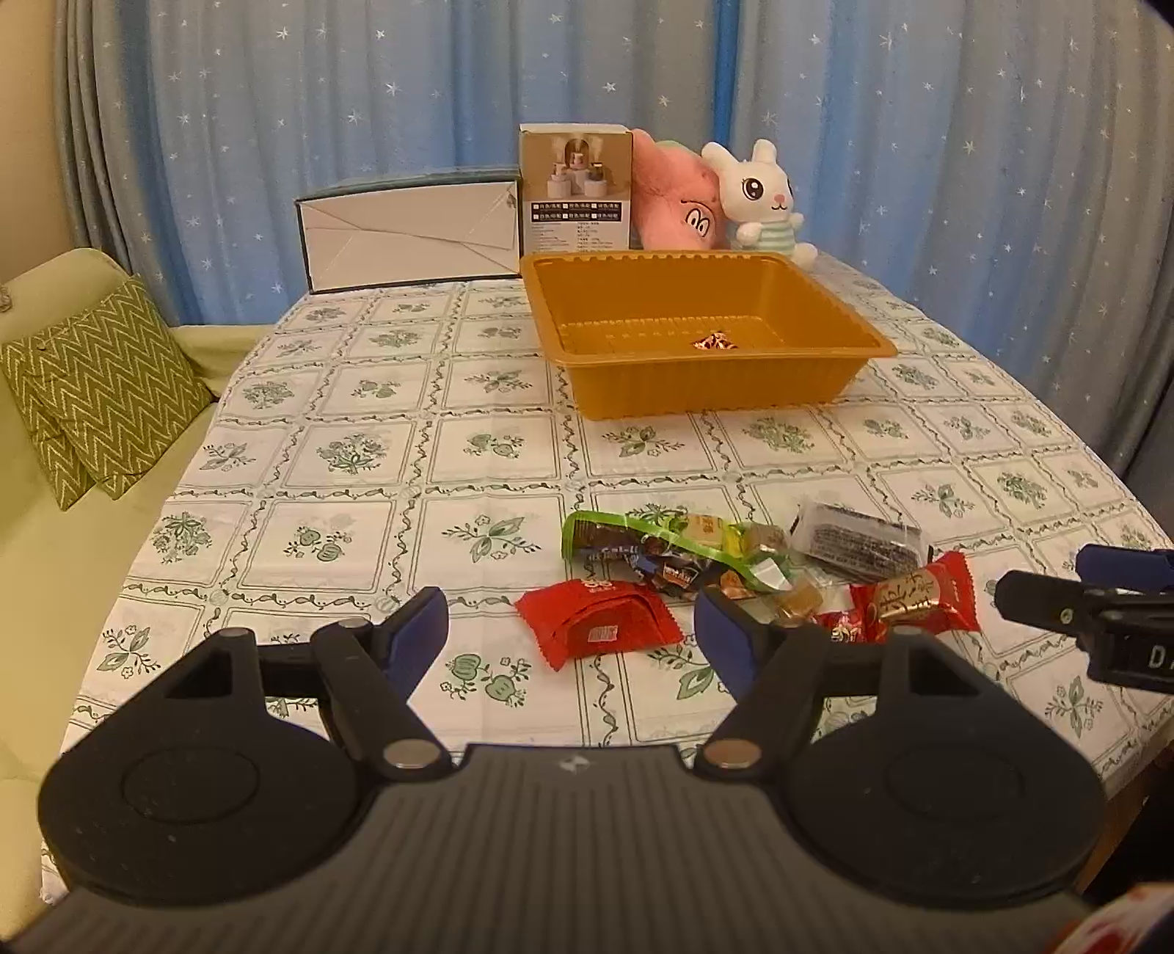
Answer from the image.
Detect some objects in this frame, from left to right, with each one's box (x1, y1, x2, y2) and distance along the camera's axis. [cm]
1. blue star curtain: [58, 0, 714, 323], 82.7 cm
2. white cardboard box: [296, 169, 521, 292], 59.3 cm
3. red snack packet: [514, 580, 683, 671], 22.7 cm
4. brown white product box: [519, 123, 632, 253], 59.4 cm
5. orange plastic basket: [522, 251, 896, 420], 50.2 cm
6. clear plastic snack packet: [562, 511, 798, 598], 25.4 cm
7. pink plush toy: [632, 128, 726, 250], 63.2 cm
8. white rabbit plush toy: [701, 139, 818, 269], 59.6 cm
9. clear plastic snack packet: [790, 500, 930, 581], 26.2 cm
10. red snack packet: [817, 551, 979, 642], 21.1 cm

